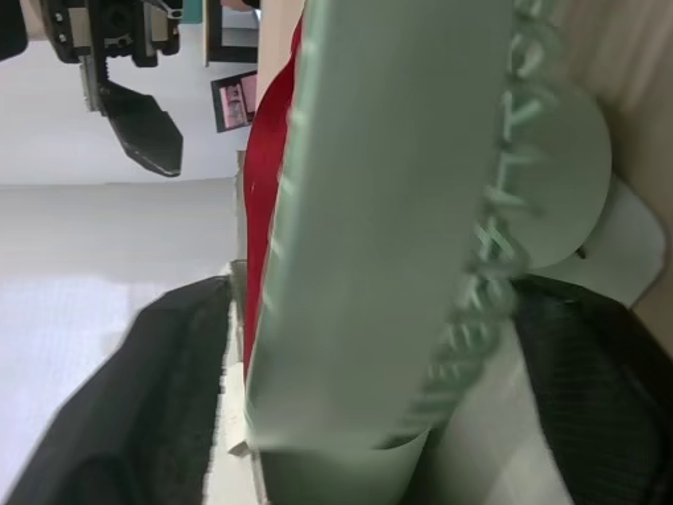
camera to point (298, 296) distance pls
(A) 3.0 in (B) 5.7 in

(A)

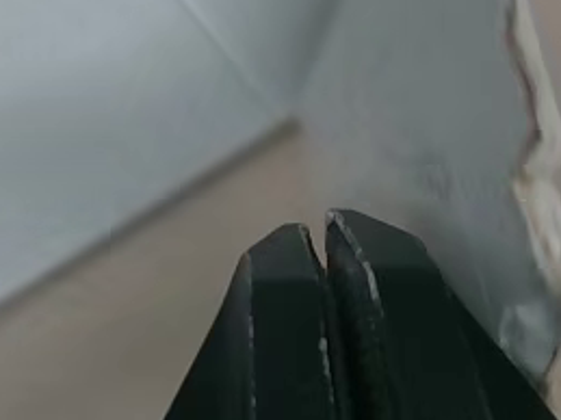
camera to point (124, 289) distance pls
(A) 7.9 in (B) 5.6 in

(B)

